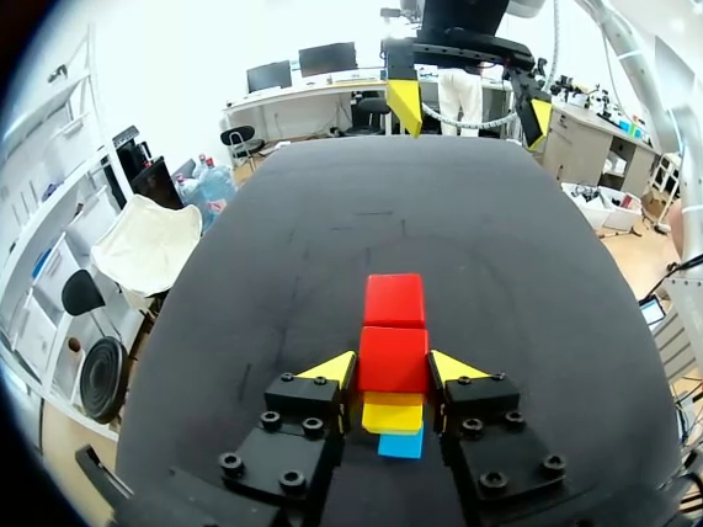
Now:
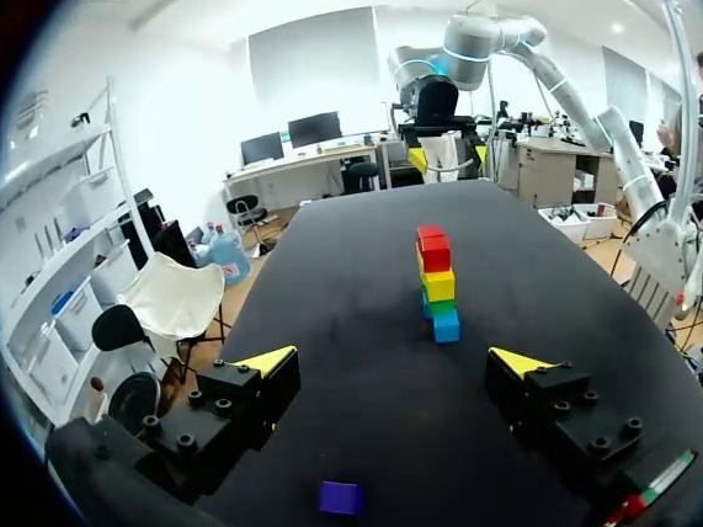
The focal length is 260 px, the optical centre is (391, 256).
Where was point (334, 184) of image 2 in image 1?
[344, 116]
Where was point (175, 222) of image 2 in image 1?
[160, 158]
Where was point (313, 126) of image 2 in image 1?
[326, 55]
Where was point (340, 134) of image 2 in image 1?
[355, 66]
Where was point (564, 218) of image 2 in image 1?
[588, 199]
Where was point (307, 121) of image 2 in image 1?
[319, 50]
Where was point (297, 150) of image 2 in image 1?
[306, 80]
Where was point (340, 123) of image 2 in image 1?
[356, 54]
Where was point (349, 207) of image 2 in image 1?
[329, 156]
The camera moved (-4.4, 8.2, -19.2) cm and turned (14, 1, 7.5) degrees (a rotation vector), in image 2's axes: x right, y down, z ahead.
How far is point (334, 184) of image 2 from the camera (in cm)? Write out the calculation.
In image 1: (344, 116)
Lens distortion: too large to triangulate
Estimated depth ~ 329.2 cm
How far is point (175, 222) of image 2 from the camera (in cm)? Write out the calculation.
In image 1: (160, 158)
Lens distortion: too large to triangulate
Estimated depth ~ 131.8 cm
